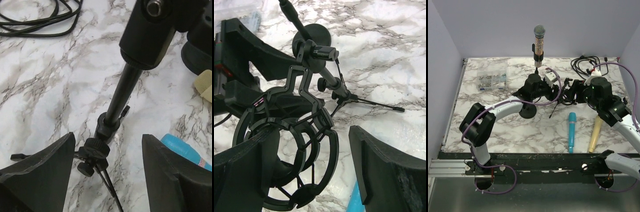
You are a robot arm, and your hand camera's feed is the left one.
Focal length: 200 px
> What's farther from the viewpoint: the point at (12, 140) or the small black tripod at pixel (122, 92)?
point at (12, 140)
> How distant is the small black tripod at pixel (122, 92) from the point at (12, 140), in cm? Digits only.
25.3
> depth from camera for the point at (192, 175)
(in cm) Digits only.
7.1
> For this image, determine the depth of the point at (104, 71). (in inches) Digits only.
15.6
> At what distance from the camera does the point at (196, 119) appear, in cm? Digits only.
35.9
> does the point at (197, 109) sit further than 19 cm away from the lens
yes
